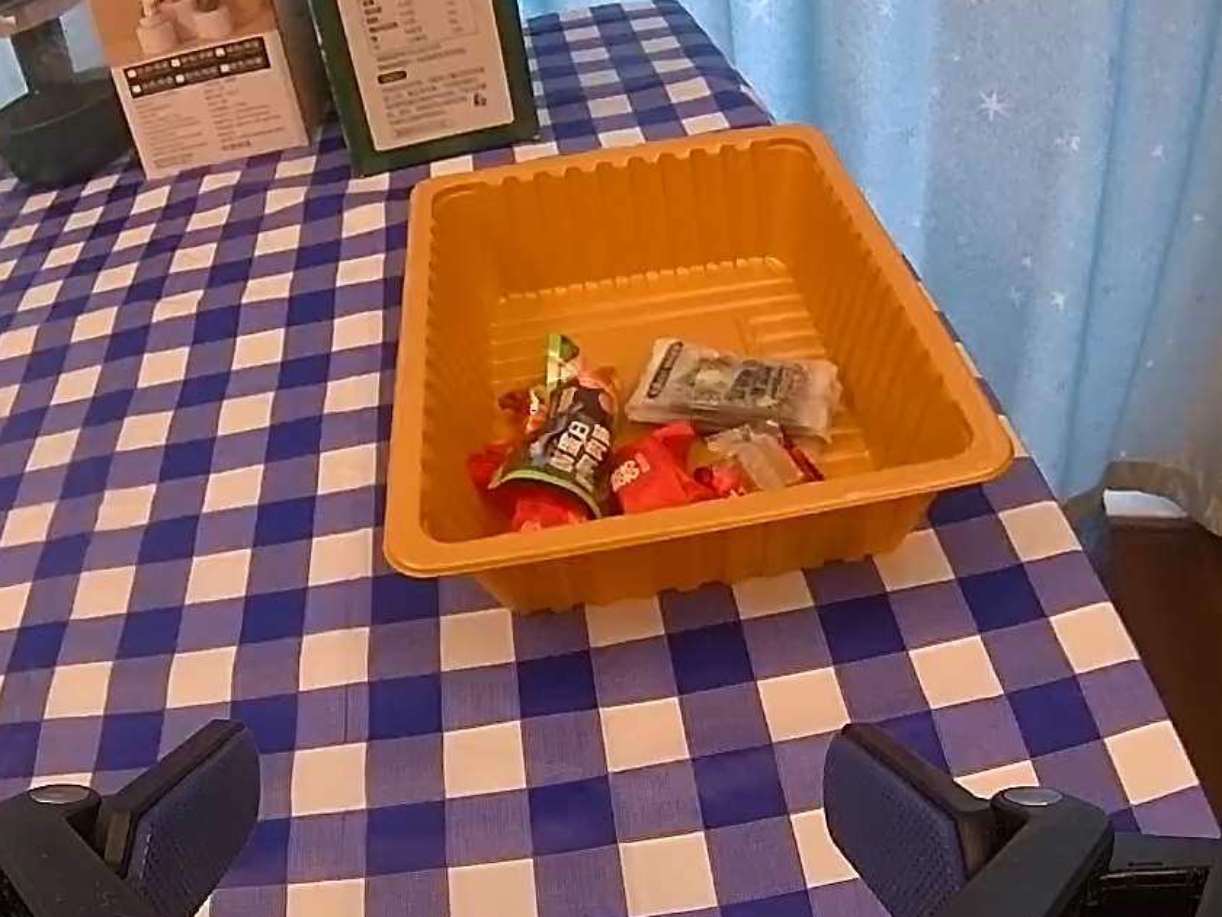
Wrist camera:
If the orange tray at (924, 362) were slid straight up to the top edge of the photo, would it still be in the right half?
yes
If you push the green box at (419, 6) toward the centre of the photo, on which side of it are you, right or left?
left
Should a centred tool travel towards or away from the left side of the frame to grab the orange tray at (924, 362)?
away from
